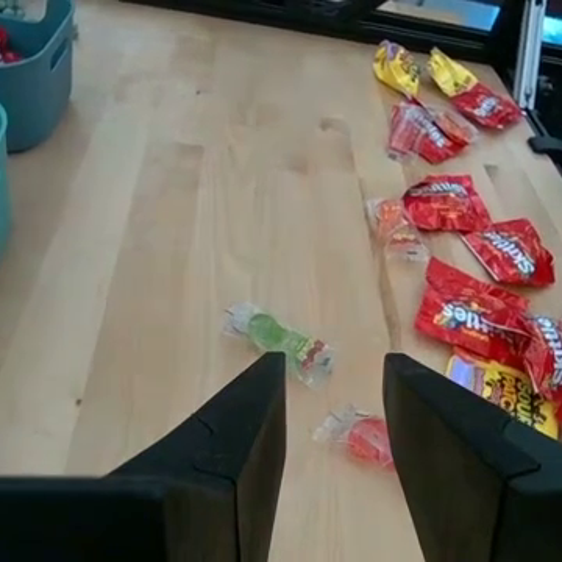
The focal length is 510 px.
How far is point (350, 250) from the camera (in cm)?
39.7
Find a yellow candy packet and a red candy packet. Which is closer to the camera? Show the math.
Yellow candy packet: at (395, 69), depth ≈ 58.2 cm
Red candy packet: at (506, 247), depth ≈ 41.4 cm
Depths: 41.4 < 58.2
Closer: red candy packet
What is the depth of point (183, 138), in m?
0.454
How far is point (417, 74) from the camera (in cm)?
59.7
